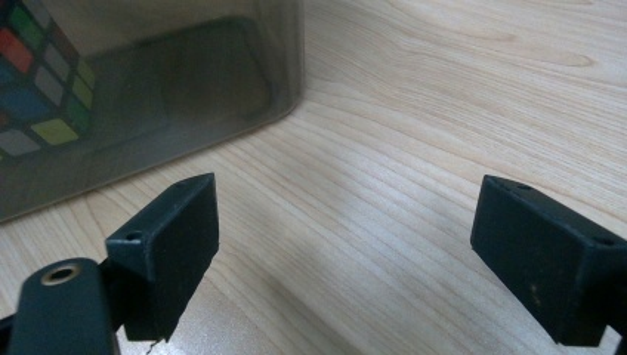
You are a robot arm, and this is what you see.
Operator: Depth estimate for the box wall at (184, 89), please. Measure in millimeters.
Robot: 189mm
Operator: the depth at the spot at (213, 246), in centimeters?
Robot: 9.0cm
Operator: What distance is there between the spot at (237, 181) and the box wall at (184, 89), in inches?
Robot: 3.1in
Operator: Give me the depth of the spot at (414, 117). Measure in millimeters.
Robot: 163mm
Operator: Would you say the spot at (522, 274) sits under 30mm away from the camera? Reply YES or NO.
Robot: NO
